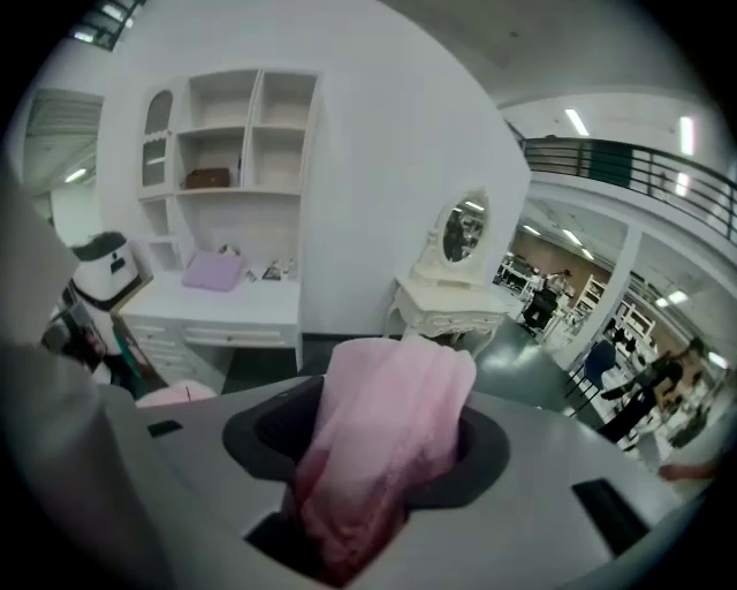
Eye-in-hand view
Query: Compute the depth of pixel (293, 286) in camera coordinates. In centimeters, please. A rough figure will do.
Result: Approximately 98 cm.
Query: What is the distance between the camera and pixel (509, 258)? In centimeters, please. A rough figure will do.
Result: Approximately 520 cm.
Query: between pixel (332, 180) and pixel (501, 240) which is further from camera
Result: Pixel (501, 240).
Query: i need the depth for pixel (281, 312)
In centimeters, please. A rough figure will do.
Result: Approximately 77 cm.
Query: Please estimate how far pixel (509, 258) lies from pixel (501, 240). In centimeters, please. A rough figure will do.
Result: Approximately 545 cm.
Query: From pixel (332, 180), how far is pixel (281, 312)? In centimeters, please. A rough figure will do.
Result: Approximately 82 cm.
